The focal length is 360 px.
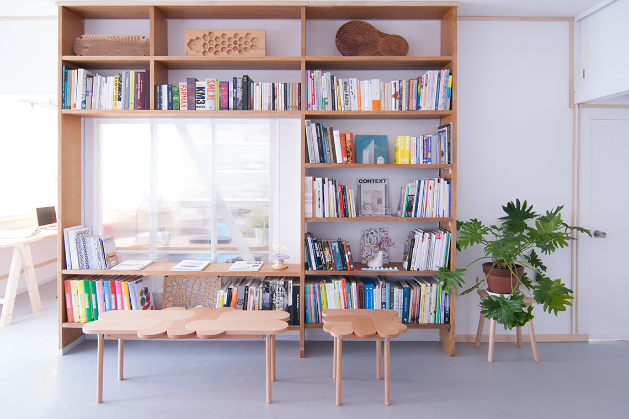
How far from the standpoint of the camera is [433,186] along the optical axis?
2758 mm

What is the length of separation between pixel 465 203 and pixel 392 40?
1458 millimetres

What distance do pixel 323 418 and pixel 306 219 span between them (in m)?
1.33

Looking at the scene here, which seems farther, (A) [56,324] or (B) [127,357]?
(A) [56,324]

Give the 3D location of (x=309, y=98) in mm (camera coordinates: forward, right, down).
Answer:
(2717, -36, -838)

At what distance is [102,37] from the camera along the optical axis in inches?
109

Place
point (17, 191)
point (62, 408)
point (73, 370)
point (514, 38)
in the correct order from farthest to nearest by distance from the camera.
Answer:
point (17, 191) > point (514, 38) > point (73, 370) > point (62, 408)

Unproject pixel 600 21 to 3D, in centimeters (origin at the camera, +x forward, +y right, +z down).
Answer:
(280, 223, -147)

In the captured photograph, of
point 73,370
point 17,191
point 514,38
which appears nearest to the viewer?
point 73,370

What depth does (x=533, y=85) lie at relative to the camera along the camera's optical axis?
9.90ft

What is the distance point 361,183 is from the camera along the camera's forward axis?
2982 millimetres

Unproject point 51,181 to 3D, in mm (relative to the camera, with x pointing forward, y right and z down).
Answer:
(5602, -4114, -435)

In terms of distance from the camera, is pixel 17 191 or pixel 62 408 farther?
pixel 17 191

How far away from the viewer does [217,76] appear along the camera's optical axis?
118 inches

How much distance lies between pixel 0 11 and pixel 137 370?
10.0ft

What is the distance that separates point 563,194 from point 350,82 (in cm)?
204

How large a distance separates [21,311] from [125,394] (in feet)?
7.81

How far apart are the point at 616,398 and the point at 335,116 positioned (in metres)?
2.64

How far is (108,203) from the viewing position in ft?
10.2

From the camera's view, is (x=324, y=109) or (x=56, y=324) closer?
(x=324, y=109)

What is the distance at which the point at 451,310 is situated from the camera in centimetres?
277

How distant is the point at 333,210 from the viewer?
279 centimetres

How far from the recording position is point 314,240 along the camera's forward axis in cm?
278
